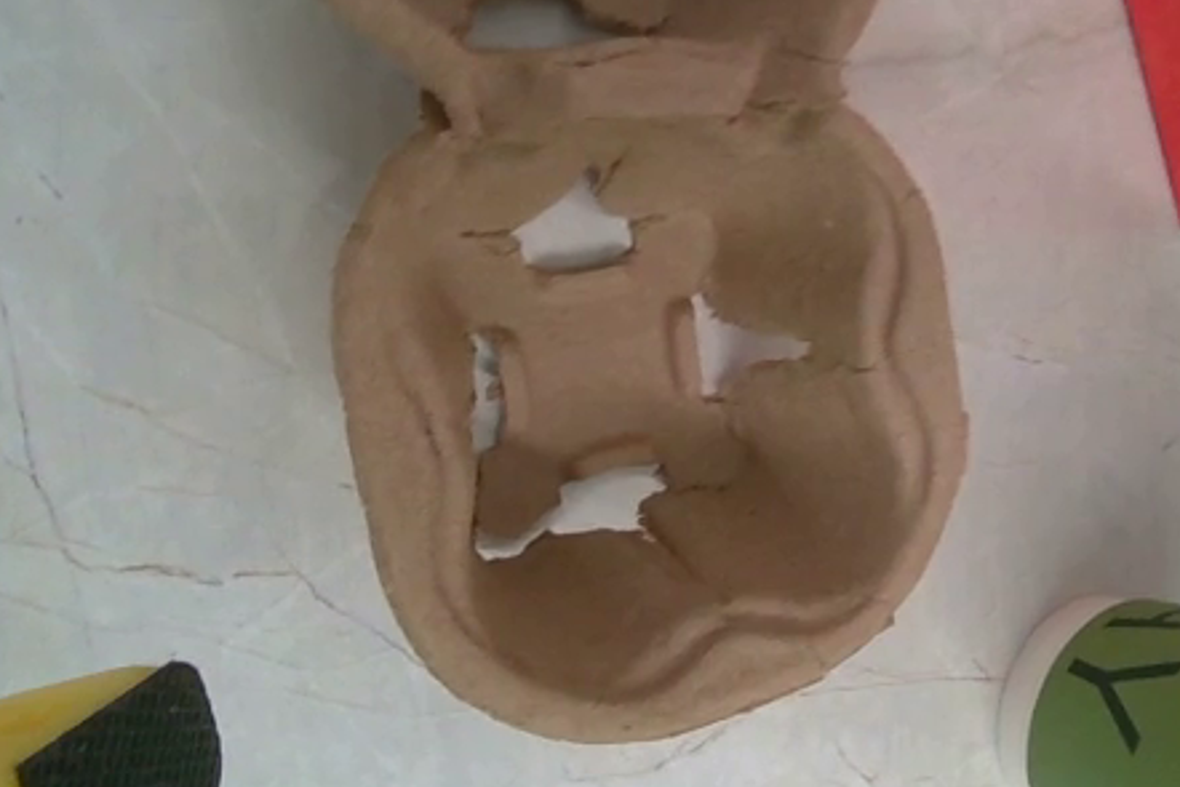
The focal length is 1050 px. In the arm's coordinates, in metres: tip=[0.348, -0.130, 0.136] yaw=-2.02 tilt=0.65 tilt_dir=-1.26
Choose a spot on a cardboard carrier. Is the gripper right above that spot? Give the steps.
Cardboard carrier: pixel (655, 460)
Going straight down, the gripper lands at: (484, 550)
Offset right in the picture ≈ 0.047 m
Offset up in the picture ≈ 0.005 m
Picture right, in the arm's axes = (cos(yaw), sin(yaw)) = (cos(-2.02), sin(-2.02)) = (-0.434, -0.901)
Picture up, in the arm's axes = (-sin(yaw), cos(yaw)) = (0.901, -0.434)
Move = offset right · picture right + offset up · picture up = 0.047 · (-0.434, -0.901) + 0.005 · (0.901, -0.434) = (-0.016, -0.045) m
New position = tip + move = (0.348, -0.130) + (-0.016, -0.045) = (0.332, -0.175) m
Distance to move = √((-0.016)² + (-0.045)²) = 0.048 m
Lined up (within 0.02 m)? 0.048 ≥ 0.02, so no
